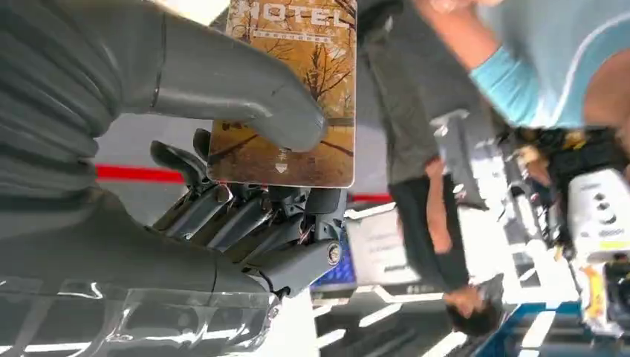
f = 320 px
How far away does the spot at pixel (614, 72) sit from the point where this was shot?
The camera is separated from the spot at pixel (614, 72) by 0.496 metres.
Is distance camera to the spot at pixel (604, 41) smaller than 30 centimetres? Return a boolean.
false
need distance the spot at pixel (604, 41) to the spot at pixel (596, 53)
The vector from the spot at pixel (604, 41) to the spot at pixel (596, 53) has a length of 0.019 metres.
